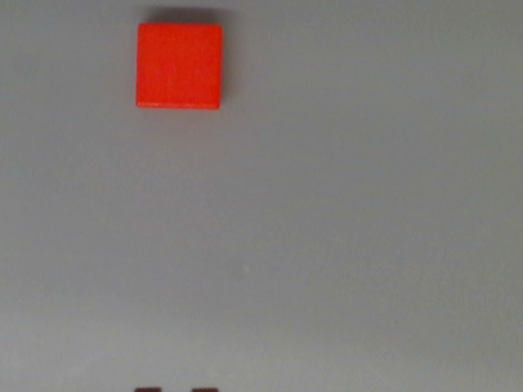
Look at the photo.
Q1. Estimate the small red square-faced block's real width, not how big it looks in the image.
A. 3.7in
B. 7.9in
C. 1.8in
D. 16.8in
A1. C

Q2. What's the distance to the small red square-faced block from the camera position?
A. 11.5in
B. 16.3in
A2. B

